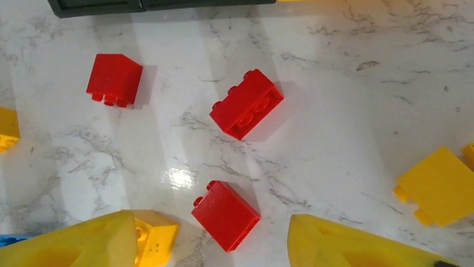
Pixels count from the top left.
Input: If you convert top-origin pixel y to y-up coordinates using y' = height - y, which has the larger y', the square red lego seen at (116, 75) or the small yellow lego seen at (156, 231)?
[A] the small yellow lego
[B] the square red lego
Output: B
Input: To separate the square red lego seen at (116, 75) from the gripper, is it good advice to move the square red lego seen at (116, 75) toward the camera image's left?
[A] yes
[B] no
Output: A
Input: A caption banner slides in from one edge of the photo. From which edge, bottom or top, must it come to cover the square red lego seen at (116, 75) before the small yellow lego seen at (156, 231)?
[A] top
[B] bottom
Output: A
